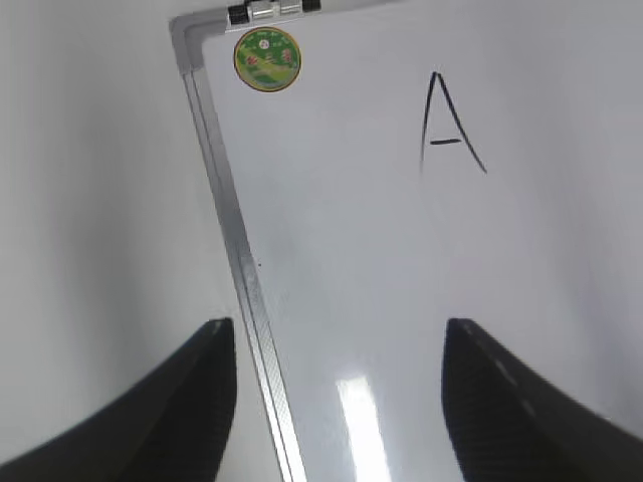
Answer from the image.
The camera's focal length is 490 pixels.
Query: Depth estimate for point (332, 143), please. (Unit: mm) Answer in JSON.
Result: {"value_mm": 412}
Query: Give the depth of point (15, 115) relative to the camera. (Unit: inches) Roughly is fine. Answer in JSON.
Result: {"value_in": 15}
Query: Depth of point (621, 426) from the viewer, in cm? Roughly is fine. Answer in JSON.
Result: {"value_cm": 42}
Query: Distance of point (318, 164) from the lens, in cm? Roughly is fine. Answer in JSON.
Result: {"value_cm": 41}
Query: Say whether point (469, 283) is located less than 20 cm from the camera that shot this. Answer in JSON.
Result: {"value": false}
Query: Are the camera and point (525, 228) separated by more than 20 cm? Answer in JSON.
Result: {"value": true}
